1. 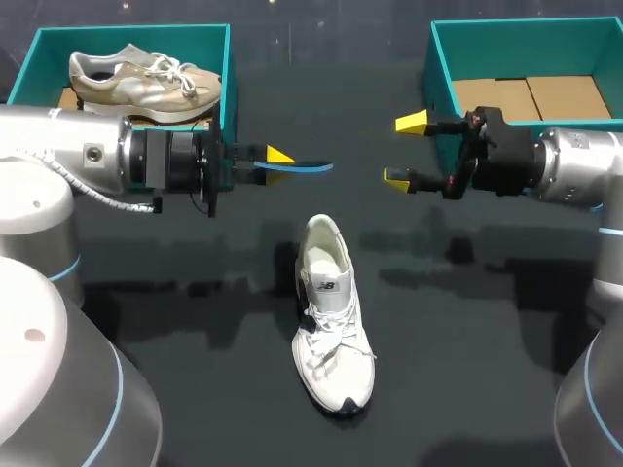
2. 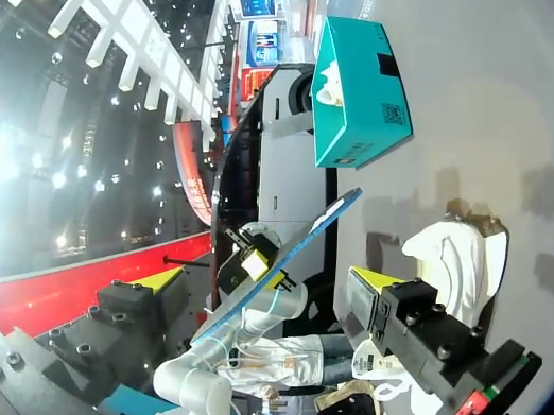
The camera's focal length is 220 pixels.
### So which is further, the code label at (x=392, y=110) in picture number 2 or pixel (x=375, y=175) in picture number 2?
Pixel (x=375, y=175) in picture number 2

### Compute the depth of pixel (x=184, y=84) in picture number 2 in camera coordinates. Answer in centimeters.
About 614.6cm

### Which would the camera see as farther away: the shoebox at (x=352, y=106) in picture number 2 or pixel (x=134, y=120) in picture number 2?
Pixel (x=134, y=120) in picture number 2

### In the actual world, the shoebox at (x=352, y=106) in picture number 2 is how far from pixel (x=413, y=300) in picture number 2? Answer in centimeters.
About 36.7cm

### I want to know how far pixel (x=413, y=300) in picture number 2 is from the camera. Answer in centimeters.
About 6.8cm

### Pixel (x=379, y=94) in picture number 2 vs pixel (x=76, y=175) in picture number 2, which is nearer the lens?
Pixel (x=379, y=94) in picture number 2

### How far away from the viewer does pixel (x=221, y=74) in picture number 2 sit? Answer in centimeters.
About 657.4cm

